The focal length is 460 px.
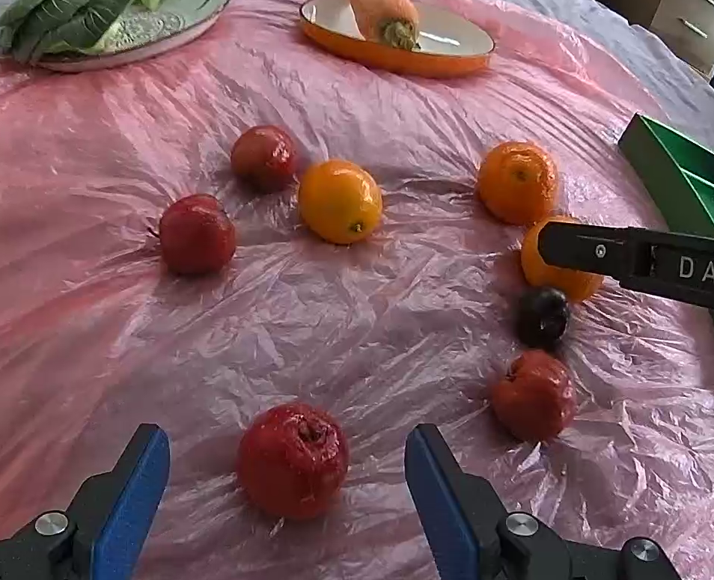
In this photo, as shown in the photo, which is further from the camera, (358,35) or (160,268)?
(358,35)

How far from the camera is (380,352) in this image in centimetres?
17.0

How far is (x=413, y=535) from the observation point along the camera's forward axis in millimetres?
132

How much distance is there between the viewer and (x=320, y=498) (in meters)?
0.122

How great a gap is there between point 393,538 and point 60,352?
13.0cm

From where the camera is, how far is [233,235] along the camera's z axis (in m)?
0.179

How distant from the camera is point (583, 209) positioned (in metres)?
0.249

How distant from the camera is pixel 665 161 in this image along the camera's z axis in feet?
0.908

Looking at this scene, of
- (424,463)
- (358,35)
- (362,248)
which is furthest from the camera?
(358,35)

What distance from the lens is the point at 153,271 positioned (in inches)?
6.62

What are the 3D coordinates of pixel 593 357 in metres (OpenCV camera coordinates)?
(0.110, 0.029, 0.191)

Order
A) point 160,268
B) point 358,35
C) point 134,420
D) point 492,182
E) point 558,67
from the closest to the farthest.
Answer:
1. point 134,420
2. point 160,268
3. point 492,182
4. point 358,35
5. point 558,67

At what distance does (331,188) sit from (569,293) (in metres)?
0.121

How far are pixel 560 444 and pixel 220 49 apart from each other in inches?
12.55

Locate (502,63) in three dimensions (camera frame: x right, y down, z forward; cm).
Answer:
(14.0, -20.6, 37.3)

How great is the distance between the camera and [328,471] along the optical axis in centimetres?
12.2

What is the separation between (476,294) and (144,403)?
0.143 metres

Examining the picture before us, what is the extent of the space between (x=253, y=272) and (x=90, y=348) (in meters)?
0.072

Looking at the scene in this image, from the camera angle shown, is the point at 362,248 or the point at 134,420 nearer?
the point at 134,420

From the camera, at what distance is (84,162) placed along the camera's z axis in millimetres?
187

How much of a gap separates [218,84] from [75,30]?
0.407 feet

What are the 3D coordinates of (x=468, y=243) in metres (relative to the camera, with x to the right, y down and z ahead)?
(0.055, -0.023, 0.219)
